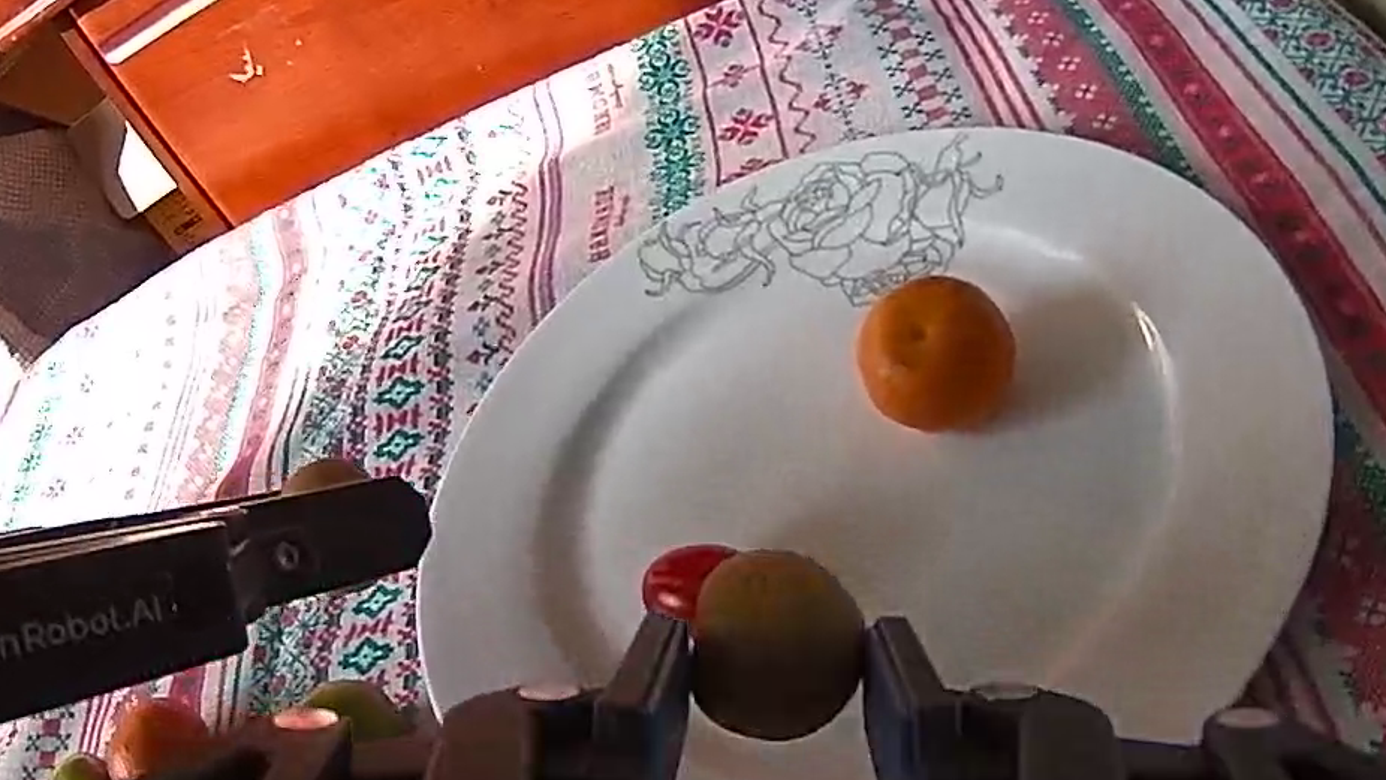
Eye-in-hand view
Q1. If this photo were printed and then turned round through a full circle, which side would the orange mandarin located at (934, 354) be on, left or right?
A1. right

Q2. Zoomed in at the bottom of this image and scrolling up, which of the greenish-orange mandarin located at (780, 641) or the orange mandarin located at (934, 354) comes into view first?
A2. the greenish-orange mandarin

Q3. Of the two sideways gaps around the orange mandarin located at (934, 354), is the gap to the left border the smaller one?
A3. no

